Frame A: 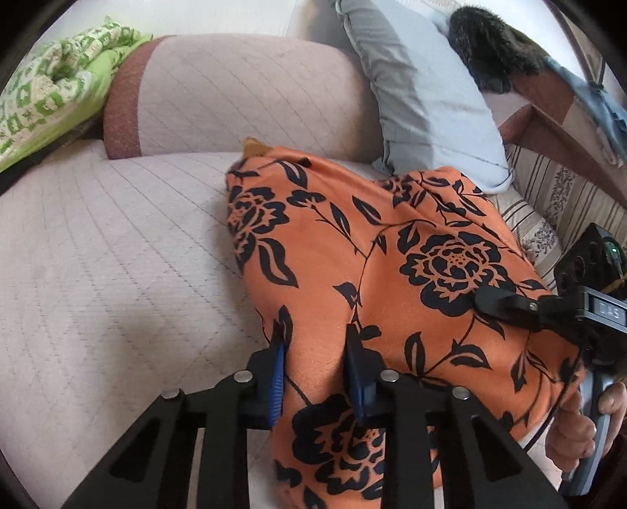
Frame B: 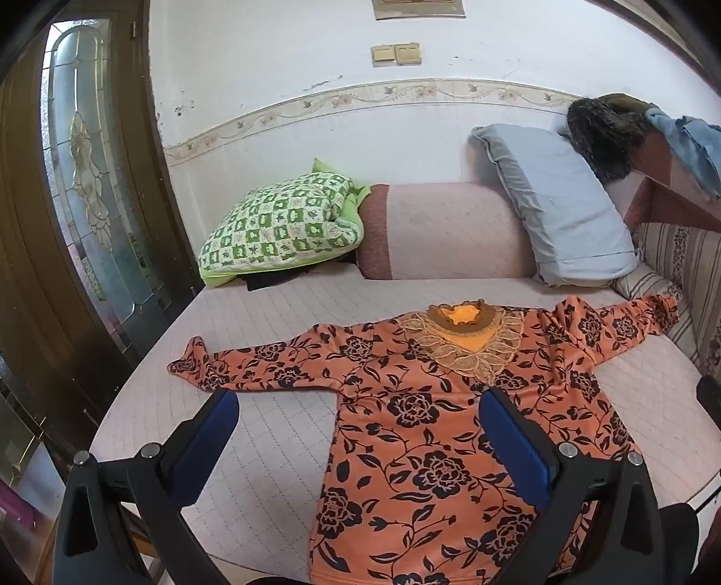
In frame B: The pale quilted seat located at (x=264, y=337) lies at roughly 0.609 m from the camera.
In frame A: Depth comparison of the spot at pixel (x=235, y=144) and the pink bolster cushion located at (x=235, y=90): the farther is the spot at pixel (x=235, y=144).
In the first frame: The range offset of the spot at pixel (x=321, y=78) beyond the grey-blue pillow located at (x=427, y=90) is 0.057 m.
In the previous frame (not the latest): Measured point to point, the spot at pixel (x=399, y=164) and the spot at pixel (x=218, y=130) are 0.291 m apart.
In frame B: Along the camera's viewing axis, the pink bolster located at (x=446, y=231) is 0.740 m out.
